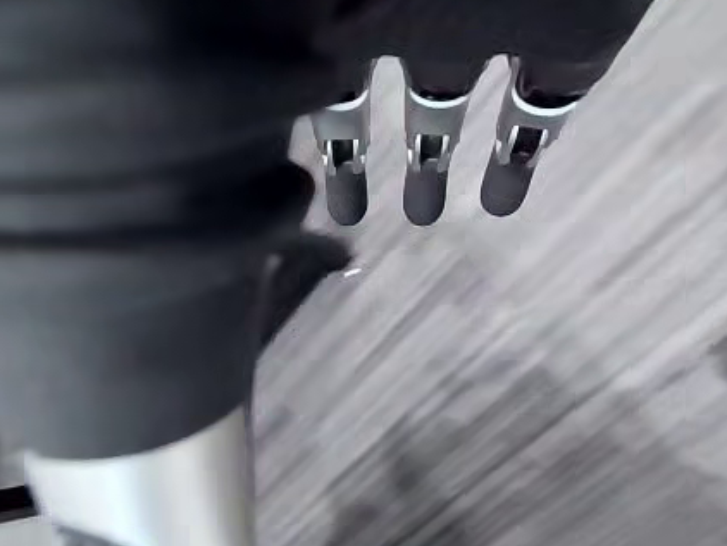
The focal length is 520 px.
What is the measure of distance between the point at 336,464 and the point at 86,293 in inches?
35.55

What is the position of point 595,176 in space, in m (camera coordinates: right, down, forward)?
(0.285, -0.118, 0.661)

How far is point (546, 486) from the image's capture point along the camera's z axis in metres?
0.713

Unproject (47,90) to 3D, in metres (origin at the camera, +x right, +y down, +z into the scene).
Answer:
(-0.030, -0.017, 0.049)

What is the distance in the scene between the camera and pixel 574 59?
0.280 ft

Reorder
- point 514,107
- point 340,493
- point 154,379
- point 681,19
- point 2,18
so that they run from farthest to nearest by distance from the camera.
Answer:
point 340,493
point 681,19
point 514,107
point 154,379
point 2,18

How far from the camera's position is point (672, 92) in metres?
0.629

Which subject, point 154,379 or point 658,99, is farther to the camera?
point 658,99

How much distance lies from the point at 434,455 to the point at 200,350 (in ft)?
2.587

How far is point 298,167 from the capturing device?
0.073 meters

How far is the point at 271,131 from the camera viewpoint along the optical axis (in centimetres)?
6.5

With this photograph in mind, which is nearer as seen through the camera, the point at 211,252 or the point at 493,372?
the point at 211,252

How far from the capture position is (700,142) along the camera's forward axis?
2.029 feet

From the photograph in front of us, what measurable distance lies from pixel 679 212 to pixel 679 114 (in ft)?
0.371

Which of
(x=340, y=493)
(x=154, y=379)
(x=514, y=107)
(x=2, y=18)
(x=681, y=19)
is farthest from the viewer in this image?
(x=340, y=493)

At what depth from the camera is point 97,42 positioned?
48 millimetres

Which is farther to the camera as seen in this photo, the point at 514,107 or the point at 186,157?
the point at 514,107

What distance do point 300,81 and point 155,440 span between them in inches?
2.10

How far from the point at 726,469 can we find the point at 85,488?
28.62 inches

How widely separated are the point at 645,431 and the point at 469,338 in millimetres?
242

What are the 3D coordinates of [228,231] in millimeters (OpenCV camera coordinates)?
(-16, -5, 63)

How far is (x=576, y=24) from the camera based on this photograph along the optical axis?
0.249ft

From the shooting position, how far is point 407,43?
76mm
